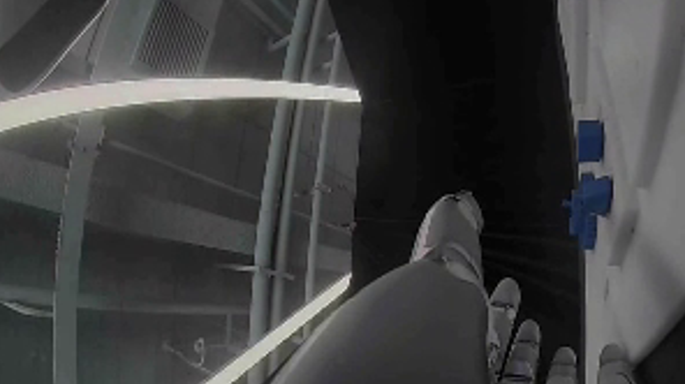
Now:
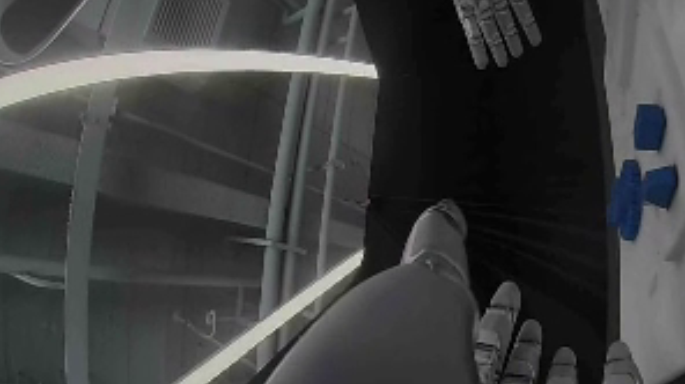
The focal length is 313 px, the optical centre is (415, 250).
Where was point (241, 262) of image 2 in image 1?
[230, 289]
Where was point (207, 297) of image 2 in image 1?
[195, 325]
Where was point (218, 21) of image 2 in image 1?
[204, 49]
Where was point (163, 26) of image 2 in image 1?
[149, 54]
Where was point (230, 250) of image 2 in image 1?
[218, 278]
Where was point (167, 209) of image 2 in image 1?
[155, 237]
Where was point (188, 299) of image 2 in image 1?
[177, 327]
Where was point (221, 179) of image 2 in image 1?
[208, 206]
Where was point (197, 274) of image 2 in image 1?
[186, 301]
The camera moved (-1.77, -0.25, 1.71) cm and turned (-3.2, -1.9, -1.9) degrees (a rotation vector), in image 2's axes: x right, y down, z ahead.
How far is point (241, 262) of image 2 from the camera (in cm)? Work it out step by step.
Same point in image 1: (230, 289)
Lens distortion: too large to triangulate
Estimated depth ≈ 221.7 cm
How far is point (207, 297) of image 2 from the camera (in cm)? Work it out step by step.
Same point in image 1: (195, 325)
Lens distortion: too large to triangulate
Estimated depth ≈ 205.4 cm
